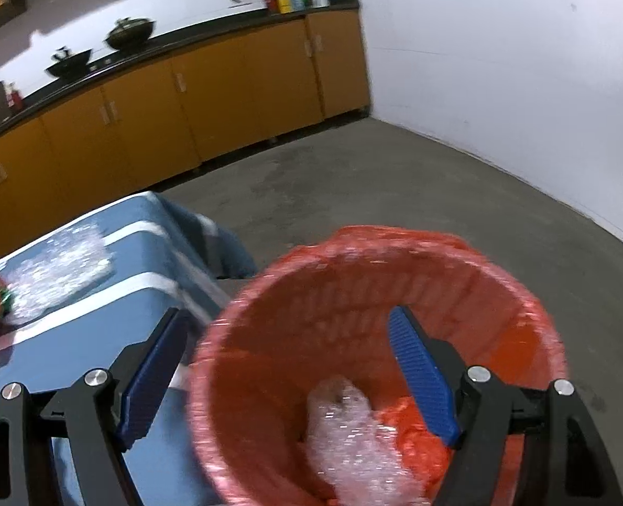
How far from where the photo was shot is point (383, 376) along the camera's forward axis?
0.404 meters

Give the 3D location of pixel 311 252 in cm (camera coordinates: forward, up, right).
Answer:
(31.1, 0.0, 0.0)

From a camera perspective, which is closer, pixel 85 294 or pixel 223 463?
pixel 223 463

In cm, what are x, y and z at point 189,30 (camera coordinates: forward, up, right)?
(164.7, 146.0, -78.6)

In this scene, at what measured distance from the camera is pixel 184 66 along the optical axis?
4.446 ft

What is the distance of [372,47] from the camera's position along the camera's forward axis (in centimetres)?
166.6

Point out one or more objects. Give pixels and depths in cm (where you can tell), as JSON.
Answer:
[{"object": "red bag", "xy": [414, 440]}, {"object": "bin", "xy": [488, 283], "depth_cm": 26.1}]

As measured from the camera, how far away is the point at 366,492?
260 millimetres

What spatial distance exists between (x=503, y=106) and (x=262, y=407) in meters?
1.447

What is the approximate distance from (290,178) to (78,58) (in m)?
1.410

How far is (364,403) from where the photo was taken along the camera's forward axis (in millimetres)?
363

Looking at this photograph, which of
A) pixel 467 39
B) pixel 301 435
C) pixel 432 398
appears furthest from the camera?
pixel 467 39

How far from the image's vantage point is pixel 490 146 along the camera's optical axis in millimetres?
1303

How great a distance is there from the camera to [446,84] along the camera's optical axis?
1354 mm

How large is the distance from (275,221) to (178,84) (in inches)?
36.07

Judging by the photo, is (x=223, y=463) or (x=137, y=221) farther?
(x=137, y=221)

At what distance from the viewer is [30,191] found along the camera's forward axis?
1247 mm

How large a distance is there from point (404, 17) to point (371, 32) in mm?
317
